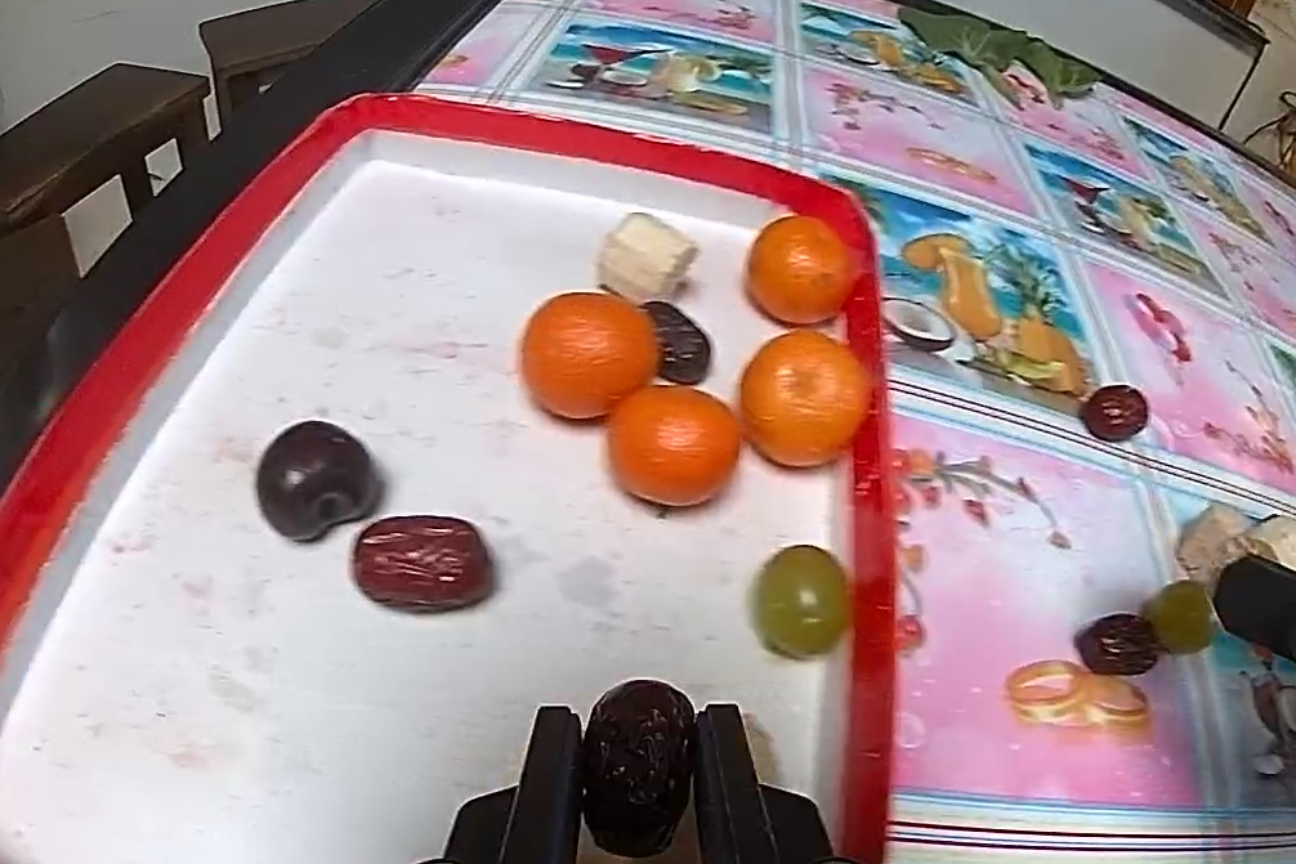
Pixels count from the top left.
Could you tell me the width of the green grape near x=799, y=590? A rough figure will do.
1 in
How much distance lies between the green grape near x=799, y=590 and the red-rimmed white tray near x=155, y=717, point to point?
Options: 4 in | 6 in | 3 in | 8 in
6 in
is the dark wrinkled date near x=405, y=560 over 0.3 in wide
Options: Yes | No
Yes
